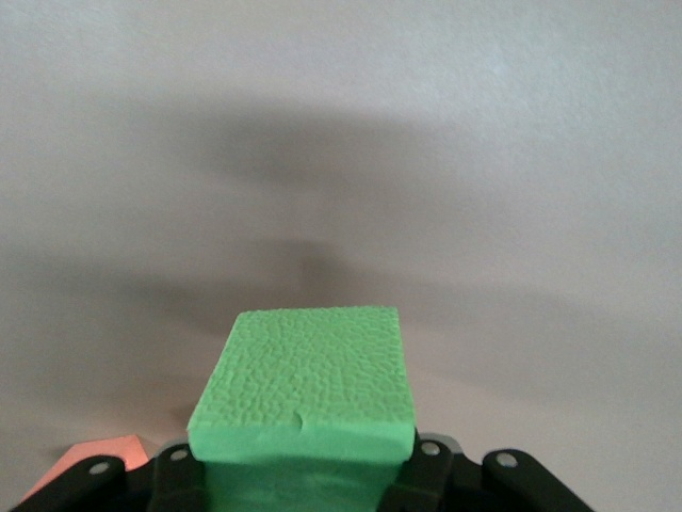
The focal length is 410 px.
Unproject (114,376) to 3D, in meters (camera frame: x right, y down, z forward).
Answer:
(-0.171, 0.088, 0.306)

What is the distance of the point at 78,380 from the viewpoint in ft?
1.022

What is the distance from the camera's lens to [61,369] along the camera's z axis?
0.310 metres

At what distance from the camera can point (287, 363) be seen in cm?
12.8

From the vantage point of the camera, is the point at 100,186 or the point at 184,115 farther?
the point at 100,186

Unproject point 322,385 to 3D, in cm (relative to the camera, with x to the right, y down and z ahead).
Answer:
(-0.6, 3.6, 11.7)

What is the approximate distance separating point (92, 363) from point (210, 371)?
0.093 metres

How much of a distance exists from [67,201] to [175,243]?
0.245 feet

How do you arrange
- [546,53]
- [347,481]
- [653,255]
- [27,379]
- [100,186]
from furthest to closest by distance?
1. [27,379]
2. [100,186]
3. [653,255]
4. [546,53]
5. [347,481]

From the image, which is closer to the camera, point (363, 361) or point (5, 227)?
point (363, 361)

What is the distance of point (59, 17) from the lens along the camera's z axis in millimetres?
226

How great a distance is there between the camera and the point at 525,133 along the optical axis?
21.7 cm

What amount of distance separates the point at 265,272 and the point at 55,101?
159mm

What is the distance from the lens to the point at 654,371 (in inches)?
9.96

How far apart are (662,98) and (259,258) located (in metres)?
0.233

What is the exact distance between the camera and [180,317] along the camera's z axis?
0.281 metres

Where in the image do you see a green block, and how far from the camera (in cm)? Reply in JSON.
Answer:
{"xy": [304, 368], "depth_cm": 12.5}

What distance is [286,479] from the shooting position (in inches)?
4.29
